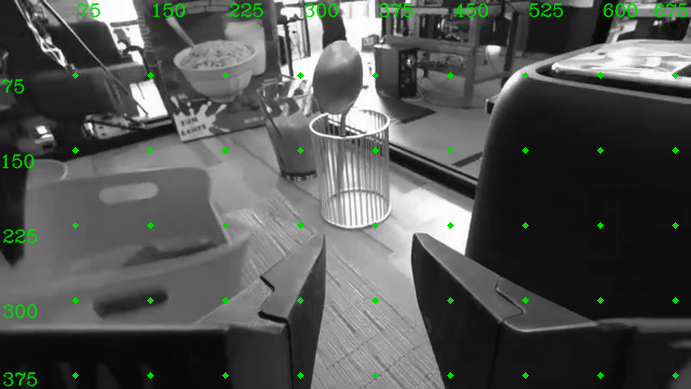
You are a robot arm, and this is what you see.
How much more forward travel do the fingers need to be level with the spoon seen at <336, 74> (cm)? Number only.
21.2
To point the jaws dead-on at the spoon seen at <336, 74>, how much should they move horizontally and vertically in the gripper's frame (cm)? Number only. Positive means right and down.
(-1.7, -4.6)
